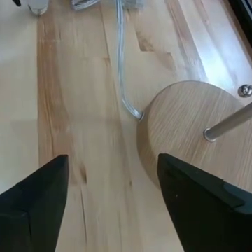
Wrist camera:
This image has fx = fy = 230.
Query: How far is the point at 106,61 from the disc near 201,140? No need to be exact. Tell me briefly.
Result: About 6 inches.
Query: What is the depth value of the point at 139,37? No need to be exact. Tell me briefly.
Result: Maybe 13 inches.
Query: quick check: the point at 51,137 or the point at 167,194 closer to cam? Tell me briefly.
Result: The point at 167,194 is in front.
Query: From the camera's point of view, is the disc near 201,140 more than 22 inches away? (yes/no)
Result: no
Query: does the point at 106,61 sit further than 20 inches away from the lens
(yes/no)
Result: no
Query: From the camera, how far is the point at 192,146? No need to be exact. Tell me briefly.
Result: That's 9 inches.
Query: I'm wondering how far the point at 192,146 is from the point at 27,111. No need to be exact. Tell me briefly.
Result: They're about 7 inches apart.
